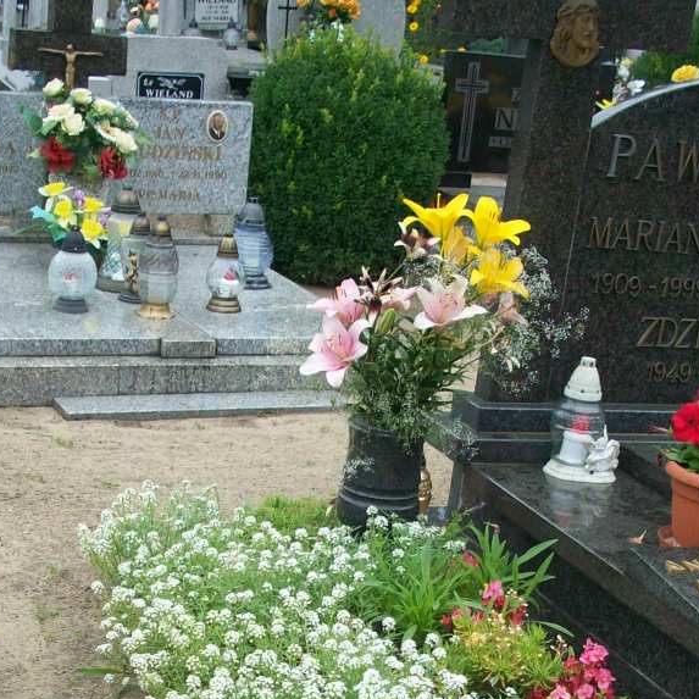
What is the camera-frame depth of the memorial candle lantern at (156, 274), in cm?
534.3
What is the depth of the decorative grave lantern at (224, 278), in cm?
517.7
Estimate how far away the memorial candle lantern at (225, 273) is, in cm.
517.7
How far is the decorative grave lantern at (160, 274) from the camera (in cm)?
534.3
